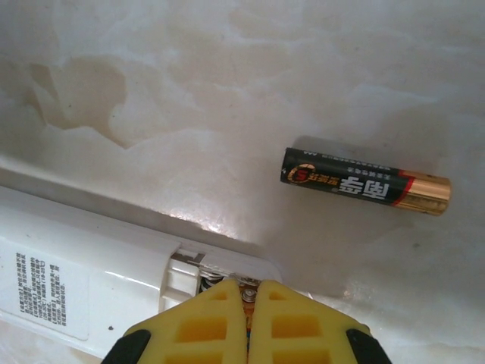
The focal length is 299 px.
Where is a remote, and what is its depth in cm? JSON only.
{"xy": [75, 277], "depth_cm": 10.0}
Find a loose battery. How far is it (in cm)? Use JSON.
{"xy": [368, 180], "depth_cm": 7.6}
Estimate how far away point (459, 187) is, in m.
0.08
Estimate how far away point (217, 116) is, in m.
0.09
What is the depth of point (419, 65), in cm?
7.6
